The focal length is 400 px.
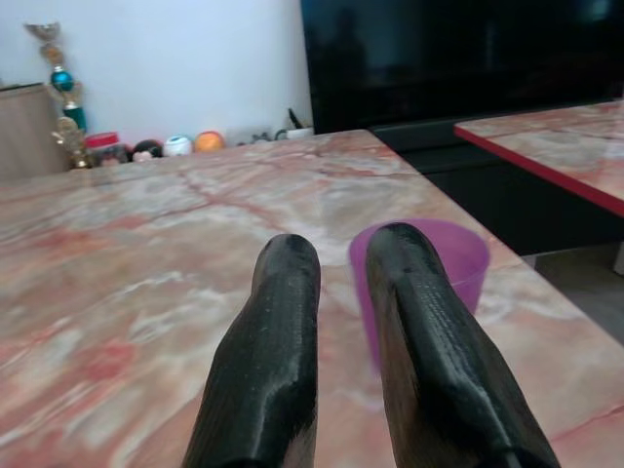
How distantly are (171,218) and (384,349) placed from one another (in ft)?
1.54

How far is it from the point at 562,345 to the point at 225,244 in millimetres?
311

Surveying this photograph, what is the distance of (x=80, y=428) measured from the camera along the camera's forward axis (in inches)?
9.08

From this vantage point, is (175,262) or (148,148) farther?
(148,148)

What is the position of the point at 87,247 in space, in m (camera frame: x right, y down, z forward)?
(-0.268, 0.014, 0.463)

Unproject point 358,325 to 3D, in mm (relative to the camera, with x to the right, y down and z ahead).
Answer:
(31, 64, 280)

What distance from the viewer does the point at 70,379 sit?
26.7cm

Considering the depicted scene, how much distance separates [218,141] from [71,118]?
444mm

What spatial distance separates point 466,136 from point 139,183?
23.86 inches

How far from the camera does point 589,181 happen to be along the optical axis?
18.47 inches

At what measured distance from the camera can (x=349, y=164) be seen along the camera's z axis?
0.61m

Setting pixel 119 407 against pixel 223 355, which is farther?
pixel 119 407

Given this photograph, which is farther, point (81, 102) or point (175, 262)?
point (81, 102)

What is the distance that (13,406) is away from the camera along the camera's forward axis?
253mm

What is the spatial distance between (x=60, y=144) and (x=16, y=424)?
118.8 cm

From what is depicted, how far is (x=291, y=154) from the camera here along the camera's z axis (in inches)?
27.79

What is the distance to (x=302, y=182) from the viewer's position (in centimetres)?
56.4

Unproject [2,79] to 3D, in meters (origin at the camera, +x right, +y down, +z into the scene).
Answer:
(-0.900, -0.450, 1.131)

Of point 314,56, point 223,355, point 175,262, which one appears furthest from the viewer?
point 314,56

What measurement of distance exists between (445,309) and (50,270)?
0.47m

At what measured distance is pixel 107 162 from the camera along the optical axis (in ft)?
3.86

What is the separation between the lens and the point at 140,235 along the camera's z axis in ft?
1.54

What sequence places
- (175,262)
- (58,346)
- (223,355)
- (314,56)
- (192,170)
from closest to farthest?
(223,355) < (58,346) < (175,262) < (192,170) < (314,56)
